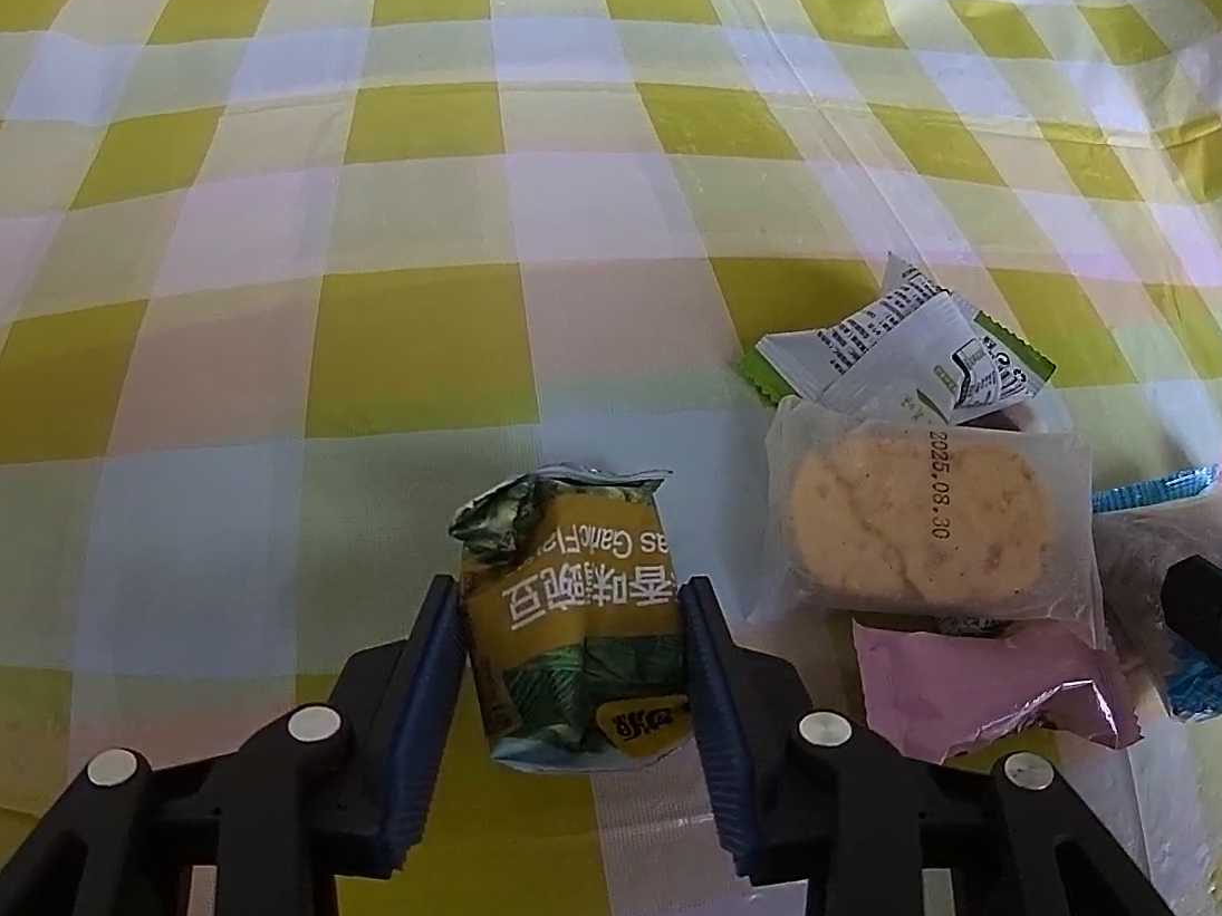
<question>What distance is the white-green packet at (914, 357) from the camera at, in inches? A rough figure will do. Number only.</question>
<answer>6</answer>
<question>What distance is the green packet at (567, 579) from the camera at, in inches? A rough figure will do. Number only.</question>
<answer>4</answer>
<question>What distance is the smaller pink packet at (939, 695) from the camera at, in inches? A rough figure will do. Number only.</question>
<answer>4</answer>
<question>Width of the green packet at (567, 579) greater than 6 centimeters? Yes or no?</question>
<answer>No.</answer>
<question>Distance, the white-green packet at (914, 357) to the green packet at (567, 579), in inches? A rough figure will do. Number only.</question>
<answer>4</answer>
